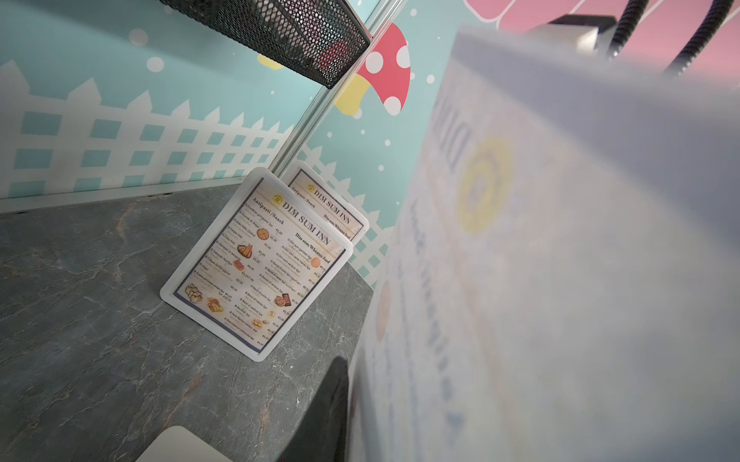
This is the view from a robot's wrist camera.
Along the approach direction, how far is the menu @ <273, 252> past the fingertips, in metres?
0.241 metres
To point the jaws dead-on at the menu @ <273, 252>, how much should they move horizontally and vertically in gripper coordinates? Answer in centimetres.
left by 13.8 centimetres and down by 10.6 centimetres
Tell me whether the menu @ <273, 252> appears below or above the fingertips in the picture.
above
